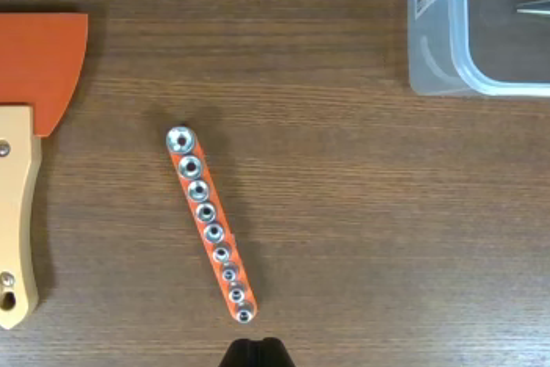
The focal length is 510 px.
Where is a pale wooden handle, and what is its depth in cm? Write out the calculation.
Pixel: (3, 141)
Endpoints: (3, 106), (16, 323)
Apparent span = √((16 − 3)² + (323 − 106)²) = 217 px
True span ≈ 12.6 cm
Depth = focal length × true span ÷ apparent span = 510 × 12.6 ÷ 217 = 29.6 cm
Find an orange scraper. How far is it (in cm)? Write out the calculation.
Pixel: (0, 58)
Endpoints: (1, 14), (1, 325)
Apparent span = 325 − 14 = 311 px
True span ≈ 17.9 cm
Depth = focal length × true span ÷ apparent span = 510 × 17.9 ÷ 311 = 29.4 cm
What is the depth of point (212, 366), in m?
0.315
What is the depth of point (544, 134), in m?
0.315
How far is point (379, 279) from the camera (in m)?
0.316
